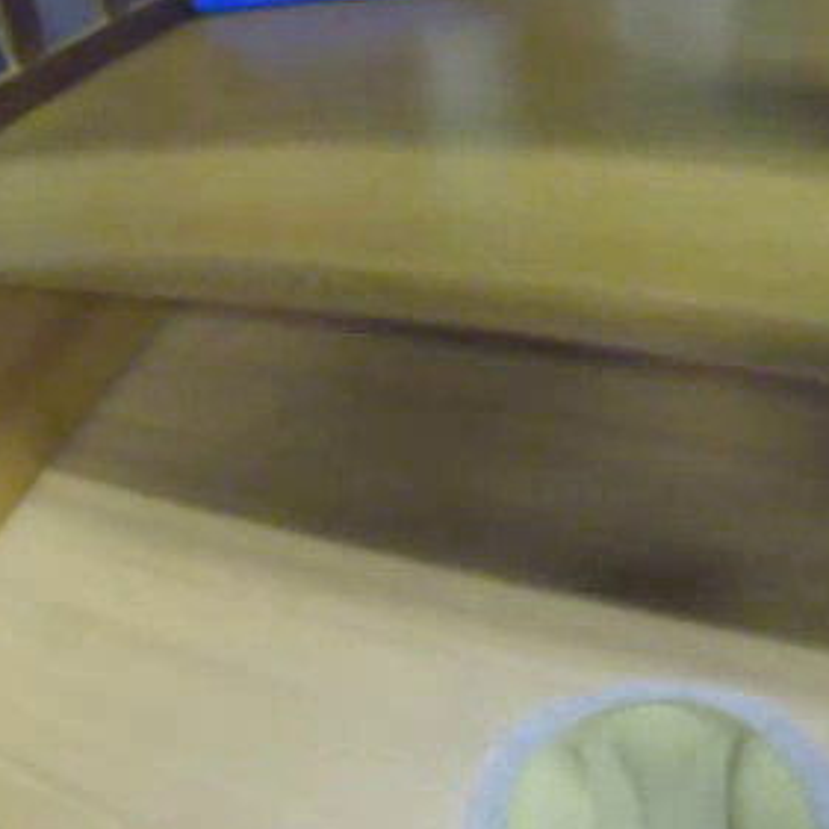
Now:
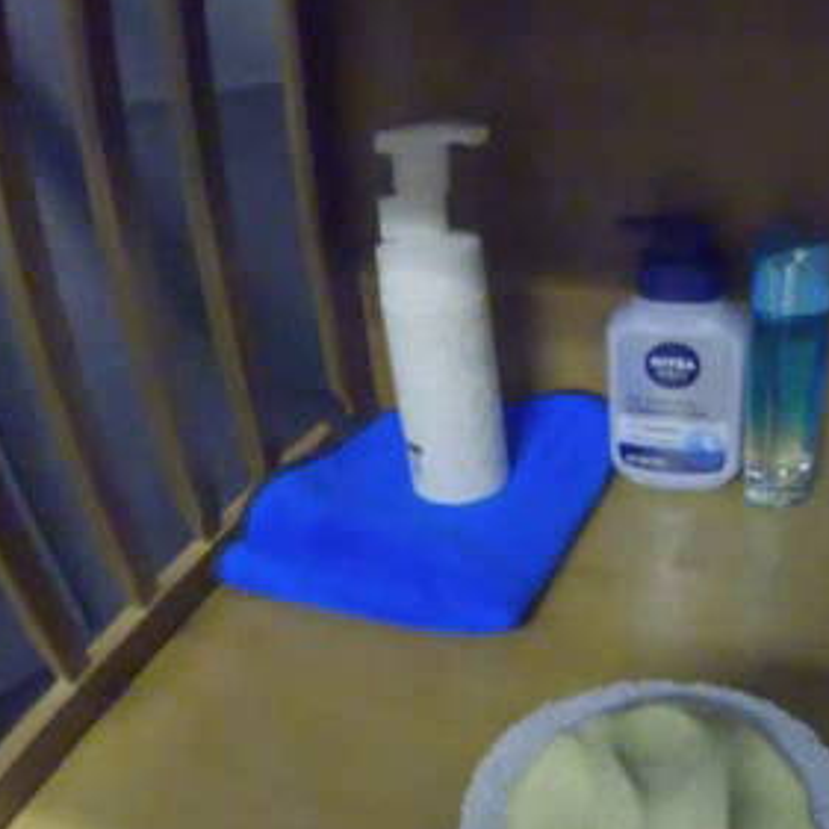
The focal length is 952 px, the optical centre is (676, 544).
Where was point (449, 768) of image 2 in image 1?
[404, 51]
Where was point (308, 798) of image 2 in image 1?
[244, 89]
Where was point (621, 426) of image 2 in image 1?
out of view
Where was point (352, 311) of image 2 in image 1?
out of view
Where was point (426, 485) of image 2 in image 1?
out of view
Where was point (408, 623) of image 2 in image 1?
out of view
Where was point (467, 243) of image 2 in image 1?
out of view
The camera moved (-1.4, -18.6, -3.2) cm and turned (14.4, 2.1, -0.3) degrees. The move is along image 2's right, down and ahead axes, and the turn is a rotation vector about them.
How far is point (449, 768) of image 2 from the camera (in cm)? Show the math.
In image 1: (404, 51)
Lens distortion: too large to triangulate
Estimated depth ≈ 29.4 cm
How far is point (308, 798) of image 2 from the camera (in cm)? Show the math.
In image 1: (244, 89)
Lens distortion: too large to triangulate
Estimated depth ≈ 28.0 cm
